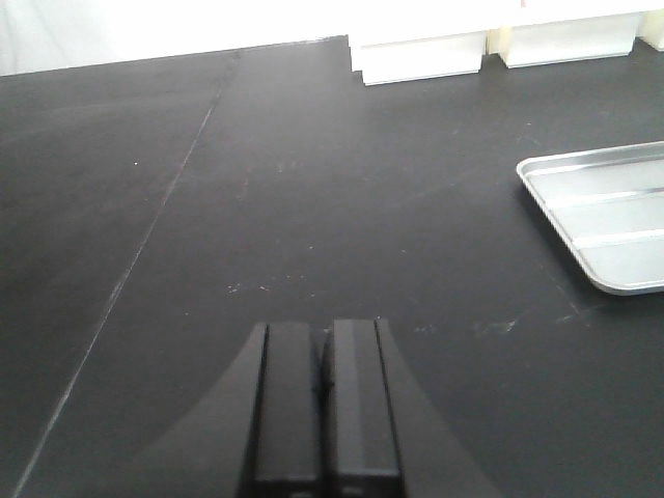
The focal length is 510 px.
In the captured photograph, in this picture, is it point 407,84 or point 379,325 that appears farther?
point 407,84

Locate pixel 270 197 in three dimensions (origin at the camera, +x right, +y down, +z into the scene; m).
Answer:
(-0.043, -0.024, 0.418)

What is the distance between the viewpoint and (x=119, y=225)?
0.415m

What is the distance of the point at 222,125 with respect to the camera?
21.75 inches

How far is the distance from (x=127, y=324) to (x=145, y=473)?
0.274 meters

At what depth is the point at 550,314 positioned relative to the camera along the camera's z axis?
281 millimetres

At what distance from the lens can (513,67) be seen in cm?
56.5

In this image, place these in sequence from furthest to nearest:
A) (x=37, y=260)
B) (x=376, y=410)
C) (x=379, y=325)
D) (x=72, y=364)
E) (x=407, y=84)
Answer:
(x=407, y=84), (x=37, y=260), (x=72, y=364), (x=379, y=325), (x=376, y=410)

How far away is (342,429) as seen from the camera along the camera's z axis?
0.079 m

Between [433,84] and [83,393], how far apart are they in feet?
1.473

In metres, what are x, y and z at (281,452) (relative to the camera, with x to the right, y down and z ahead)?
(-0.006, 0.034, 0.077)

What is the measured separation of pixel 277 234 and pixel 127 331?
120 millimetres

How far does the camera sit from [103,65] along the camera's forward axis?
2.626 feet

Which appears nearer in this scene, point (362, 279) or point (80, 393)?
point (80, 393)

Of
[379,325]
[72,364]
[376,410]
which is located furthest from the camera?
[72,364]

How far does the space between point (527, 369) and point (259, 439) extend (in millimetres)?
212

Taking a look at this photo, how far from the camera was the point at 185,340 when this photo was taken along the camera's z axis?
30.2 cm

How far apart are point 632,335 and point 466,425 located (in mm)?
102

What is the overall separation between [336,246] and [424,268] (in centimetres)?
6.4

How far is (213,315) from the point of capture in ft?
1.033

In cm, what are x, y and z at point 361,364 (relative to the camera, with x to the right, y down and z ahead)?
(0.7, 2.6, 9.5)

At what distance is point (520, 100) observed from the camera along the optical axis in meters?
0.499

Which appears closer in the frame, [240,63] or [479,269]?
[479,269]
